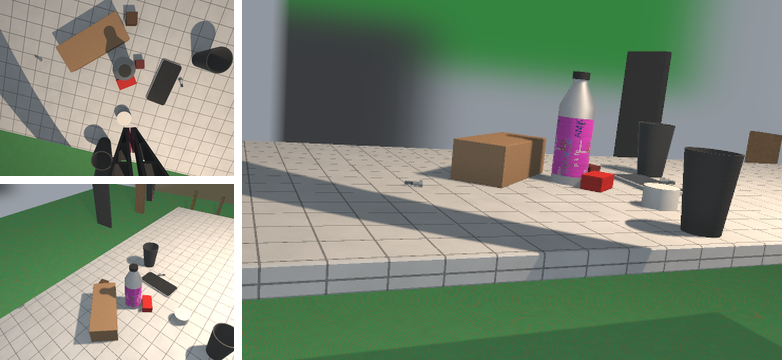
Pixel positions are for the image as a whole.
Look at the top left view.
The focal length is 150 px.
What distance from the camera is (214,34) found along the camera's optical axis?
0.52 m

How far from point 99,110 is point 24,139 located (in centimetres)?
151.8

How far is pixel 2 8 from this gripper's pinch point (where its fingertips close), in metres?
0.62

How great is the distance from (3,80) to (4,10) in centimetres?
24.3

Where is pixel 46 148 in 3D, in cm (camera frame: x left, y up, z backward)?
(78.6, -67.9, -167.5)

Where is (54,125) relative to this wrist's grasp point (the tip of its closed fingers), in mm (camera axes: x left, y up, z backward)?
(262, -104, -446)

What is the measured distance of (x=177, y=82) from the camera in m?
0.55

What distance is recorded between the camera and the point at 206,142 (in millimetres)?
601

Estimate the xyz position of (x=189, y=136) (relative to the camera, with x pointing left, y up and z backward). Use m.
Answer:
(-0.288, -0.193, -0.596)

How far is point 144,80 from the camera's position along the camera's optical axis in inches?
21.68

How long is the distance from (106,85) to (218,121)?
1.501 feet

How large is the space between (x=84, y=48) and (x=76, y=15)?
0.14m

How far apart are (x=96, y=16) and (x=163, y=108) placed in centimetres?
41.3

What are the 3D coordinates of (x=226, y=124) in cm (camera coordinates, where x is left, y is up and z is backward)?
(-42.8, -14.4, -58.4)

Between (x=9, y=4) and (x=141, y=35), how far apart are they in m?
0.46

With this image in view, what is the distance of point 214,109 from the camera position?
1.873 feet

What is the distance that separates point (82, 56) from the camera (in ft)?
1.54

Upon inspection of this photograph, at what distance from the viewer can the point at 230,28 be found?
51.0cm

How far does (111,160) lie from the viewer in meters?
0.50

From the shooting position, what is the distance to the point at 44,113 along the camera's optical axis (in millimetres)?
581

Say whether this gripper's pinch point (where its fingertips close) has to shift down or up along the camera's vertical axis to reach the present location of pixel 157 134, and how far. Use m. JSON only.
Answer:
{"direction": "down", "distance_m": 0.143}

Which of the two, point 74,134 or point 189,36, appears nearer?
point 189,36

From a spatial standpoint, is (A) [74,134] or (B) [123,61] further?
(A) [74,134]

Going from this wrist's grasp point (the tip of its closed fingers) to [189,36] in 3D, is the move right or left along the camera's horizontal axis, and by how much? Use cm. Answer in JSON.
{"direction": "right", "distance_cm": 23.8}

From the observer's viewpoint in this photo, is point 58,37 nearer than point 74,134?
Yes
